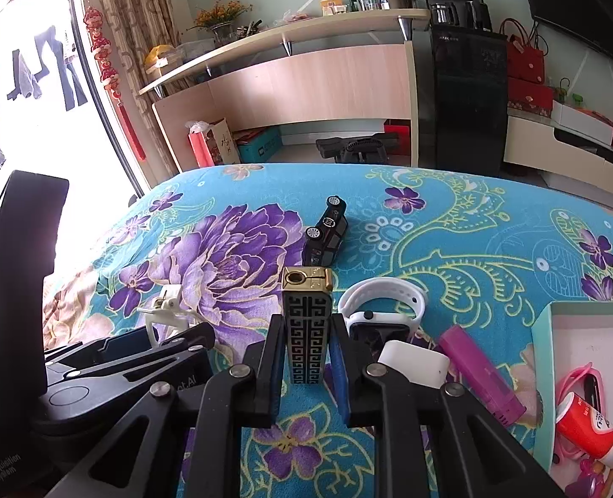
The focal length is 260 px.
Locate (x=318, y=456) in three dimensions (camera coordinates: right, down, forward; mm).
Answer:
(7, 116, 111)

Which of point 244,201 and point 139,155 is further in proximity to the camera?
point 139,155

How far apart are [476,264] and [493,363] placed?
85 millimetres

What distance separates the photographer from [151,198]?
1.373ft

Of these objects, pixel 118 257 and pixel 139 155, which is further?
pixel 139 155

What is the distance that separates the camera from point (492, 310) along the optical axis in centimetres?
15.2

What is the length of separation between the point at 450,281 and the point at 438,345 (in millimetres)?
55

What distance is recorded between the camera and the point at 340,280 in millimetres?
202

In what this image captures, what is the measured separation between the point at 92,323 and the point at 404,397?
314mm

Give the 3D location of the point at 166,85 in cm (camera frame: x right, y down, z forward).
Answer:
(-81.8, -96.6, 113.2)

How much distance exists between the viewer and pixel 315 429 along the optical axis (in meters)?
0.124

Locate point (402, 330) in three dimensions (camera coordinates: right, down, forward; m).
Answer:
(0.057, 0.047, 0.139)

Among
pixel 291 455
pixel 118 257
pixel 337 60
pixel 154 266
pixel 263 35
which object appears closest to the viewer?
pixel 291 455

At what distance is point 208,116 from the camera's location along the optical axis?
4.538 ft

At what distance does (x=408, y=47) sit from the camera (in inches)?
22.31

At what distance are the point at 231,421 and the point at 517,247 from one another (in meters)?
0.250

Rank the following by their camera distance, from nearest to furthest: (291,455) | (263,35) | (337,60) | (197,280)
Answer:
1. (291,455)
2. (197,280)
3. (263,35)
4. (337,60)

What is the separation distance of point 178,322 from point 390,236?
0.187 metres

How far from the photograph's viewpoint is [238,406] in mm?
61

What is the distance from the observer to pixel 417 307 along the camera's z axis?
0.162m

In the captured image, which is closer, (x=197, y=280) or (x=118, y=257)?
(x=197, y=280)

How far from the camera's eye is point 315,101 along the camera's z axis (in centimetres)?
123.6

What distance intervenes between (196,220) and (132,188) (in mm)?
1453
